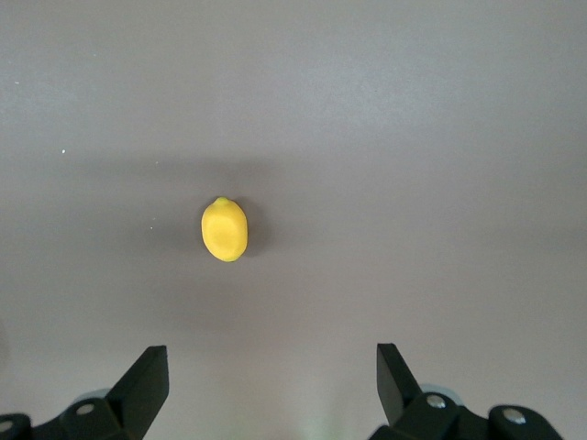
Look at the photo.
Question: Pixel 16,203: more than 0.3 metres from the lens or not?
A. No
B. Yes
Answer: B

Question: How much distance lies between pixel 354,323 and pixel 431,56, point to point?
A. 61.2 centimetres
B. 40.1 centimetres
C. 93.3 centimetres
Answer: B

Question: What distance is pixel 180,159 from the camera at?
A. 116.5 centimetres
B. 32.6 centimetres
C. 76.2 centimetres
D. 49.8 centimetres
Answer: D

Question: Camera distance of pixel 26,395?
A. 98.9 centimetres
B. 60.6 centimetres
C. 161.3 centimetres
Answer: B

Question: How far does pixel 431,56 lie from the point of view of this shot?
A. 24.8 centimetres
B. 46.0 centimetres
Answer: B

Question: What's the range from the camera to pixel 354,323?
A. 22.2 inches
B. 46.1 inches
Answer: A

